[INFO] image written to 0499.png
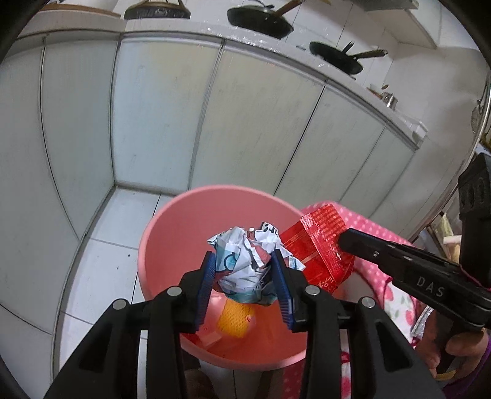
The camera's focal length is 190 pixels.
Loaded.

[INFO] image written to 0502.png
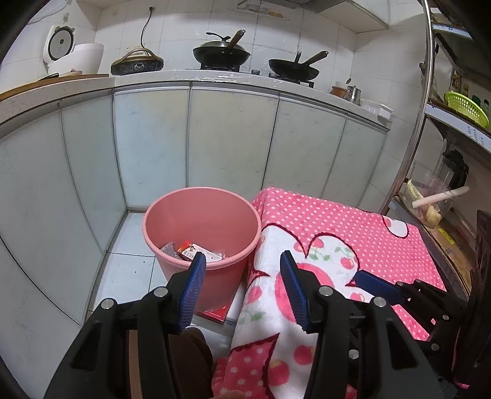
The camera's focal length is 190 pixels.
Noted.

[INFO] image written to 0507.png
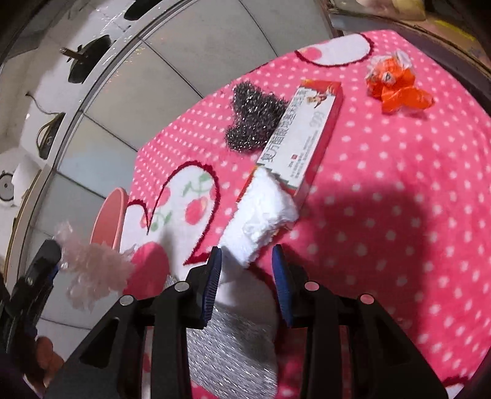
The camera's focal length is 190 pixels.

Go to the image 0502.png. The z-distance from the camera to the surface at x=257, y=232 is 12.9 in.
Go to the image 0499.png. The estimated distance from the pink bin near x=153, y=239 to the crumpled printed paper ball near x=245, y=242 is 4.2 in.
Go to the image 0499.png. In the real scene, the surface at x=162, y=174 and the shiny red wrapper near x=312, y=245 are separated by 29.6 in, point to point.
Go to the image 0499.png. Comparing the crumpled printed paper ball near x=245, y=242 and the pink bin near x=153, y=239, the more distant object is the pink bin.
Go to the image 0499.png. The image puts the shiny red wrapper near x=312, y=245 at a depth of 6.2 in.
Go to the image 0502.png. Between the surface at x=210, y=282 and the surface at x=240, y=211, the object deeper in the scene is the surface at x=240, y=211.
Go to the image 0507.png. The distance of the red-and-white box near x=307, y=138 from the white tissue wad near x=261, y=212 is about 2.5 in.
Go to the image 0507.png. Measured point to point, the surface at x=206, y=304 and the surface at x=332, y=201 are 4.0 in apart.
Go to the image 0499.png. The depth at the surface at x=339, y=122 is 25.8 in.
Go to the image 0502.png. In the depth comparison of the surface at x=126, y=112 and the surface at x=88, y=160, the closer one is the surface at x=88, y=160.
